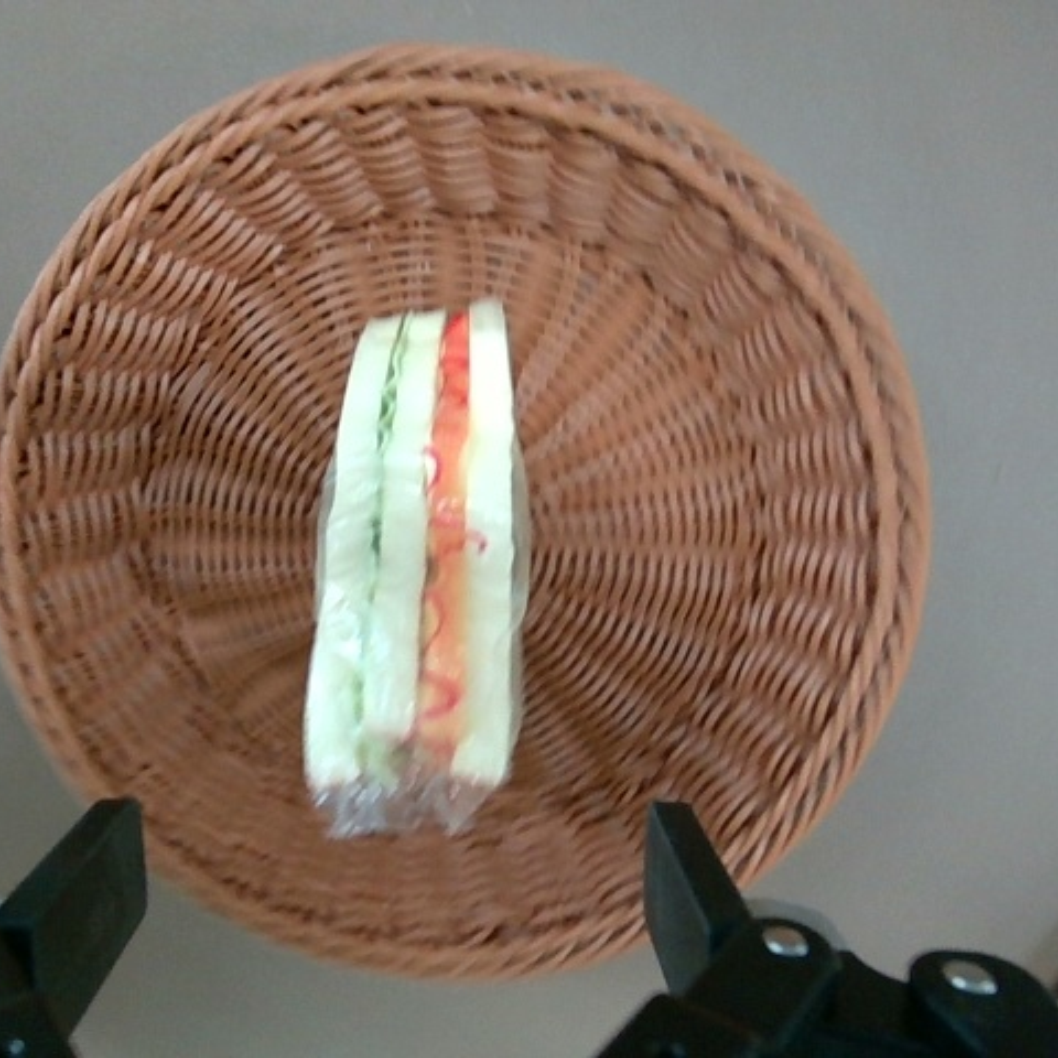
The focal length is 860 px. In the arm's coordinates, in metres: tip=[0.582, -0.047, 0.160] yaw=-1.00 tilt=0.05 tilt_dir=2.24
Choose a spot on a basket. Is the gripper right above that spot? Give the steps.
Basket: pixel (679, 508)
Spot straight below the gripper: (417, 745)
Gap right in the image ~ 0.080 m
Gap up in the image ~ 0.040 m
Image right, in the arm's axes = (cos(yaw), sin(yaw)) = (cos(-1.00), sin(-1.00)) = (0.540, -0.841)
Image up, in the arm's axes = (-sin(yaw), cos(yaw)) = (0.841, 0.540)
Move = gap right * image right + gap up * image up = 0.080 * (0.540, -0.841) + 0.040 * (0.841, 0.540) = (0.077, -0.046) m
New position = tip + move = (0.582, -0.047) + (0.077, -0.046) = (0.659, -0.093) m
Length of the move = sqrt(0.077**2 + (-0.046)**2) = 0.090 m
Lined up (within 0.02 m)? 0.090 >= 0.02, so no
